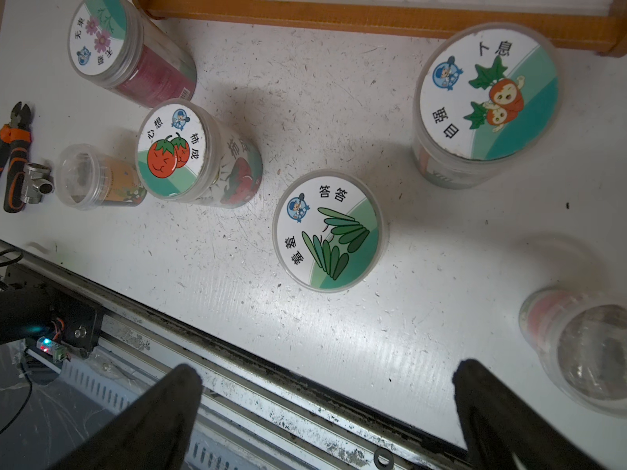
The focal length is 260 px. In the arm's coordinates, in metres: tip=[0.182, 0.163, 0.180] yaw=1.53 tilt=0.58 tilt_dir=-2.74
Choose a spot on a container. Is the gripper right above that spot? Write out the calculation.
Container: at (489, 92)
Spot straight below the gripper: (369, 294)
Gap right in the picture ~ 0.082 m
Gap up in the picture ~ 0.133 m
Picture right, in the arm's axes = (cos(yaw), sin(yaw)) = (cos(1.53), sin(1.53)) = (0.041, 0.999)
Picture up, in the arm's axes = (-sin(yaw), cos(yaw)) = (-0.999, 0.041)
Move = gap right * picture right + gap up * picture up = 0.082 * (0.041, 0.999) + 0.133 * (-0.999, 0.041) = (-0.130, 0.087) m
Goal = tip + move = (0.182, 0.163) + (-0.130, 0.087) = (0.052, 0.250) m
Distance to move = sqrt((-0.130)**2 + 0.087**2) = 0.156 m
Lined up (within 0.02 m)? 0.156 >= 0.02, so no
